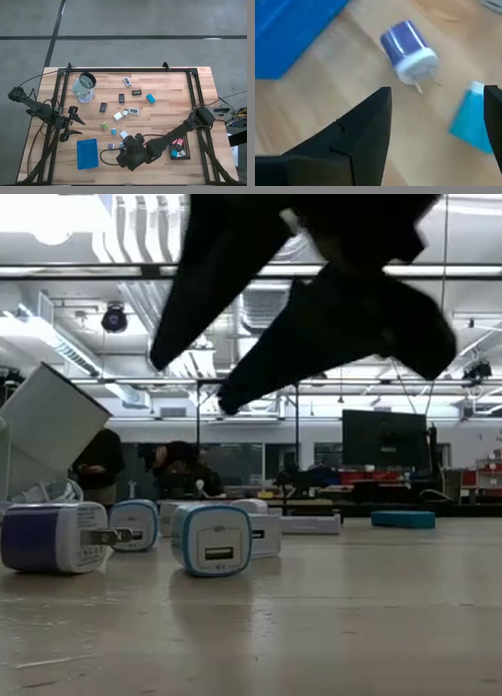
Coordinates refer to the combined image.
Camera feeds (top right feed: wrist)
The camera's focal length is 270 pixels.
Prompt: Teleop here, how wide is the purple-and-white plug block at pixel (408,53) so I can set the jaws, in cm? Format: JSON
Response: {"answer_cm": 2.7}

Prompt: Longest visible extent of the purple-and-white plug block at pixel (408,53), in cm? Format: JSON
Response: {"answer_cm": 4.4}

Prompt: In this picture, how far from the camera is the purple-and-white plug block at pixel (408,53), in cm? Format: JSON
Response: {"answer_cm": 17.9}

